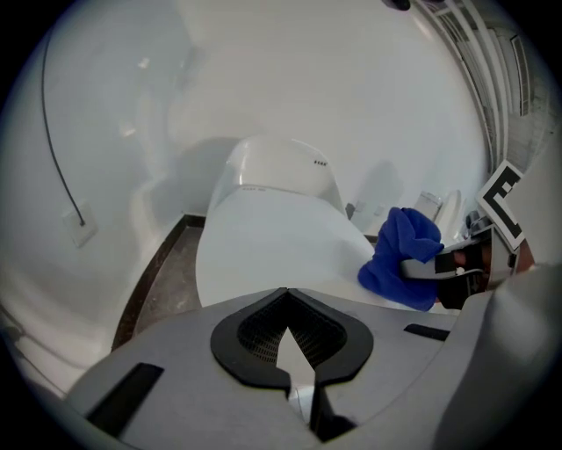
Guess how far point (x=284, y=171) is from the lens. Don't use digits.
Forty-four centimetres
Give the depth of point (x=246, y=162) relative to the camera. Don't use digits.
Thirty-eight centimetres
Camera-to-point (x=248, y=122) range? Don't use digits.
Fifty-seven centimetres
